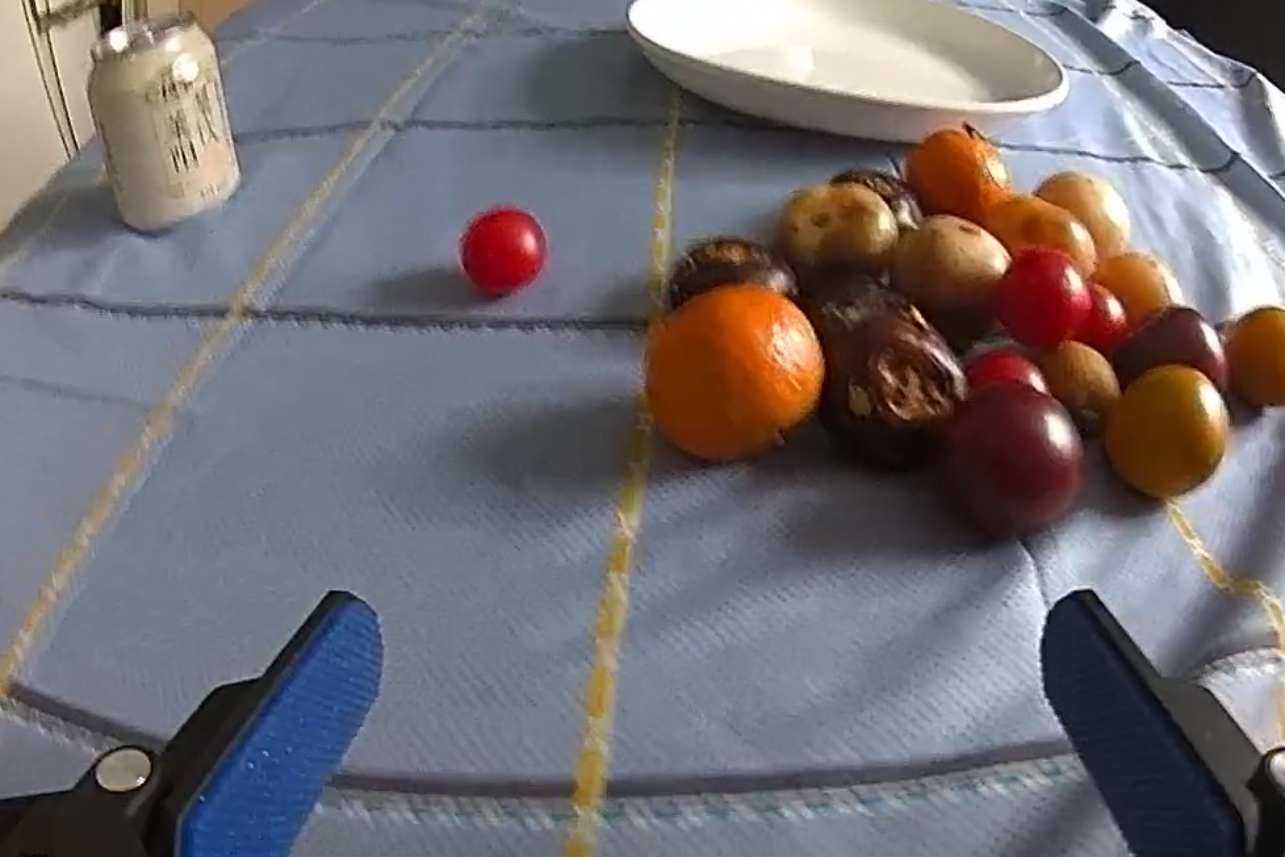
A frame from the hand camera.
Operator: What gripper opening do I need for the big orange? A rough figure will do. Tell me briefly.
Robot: 2 inches wide.
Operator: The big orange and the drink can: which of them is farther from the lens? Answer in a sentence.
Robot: The drink can is further.
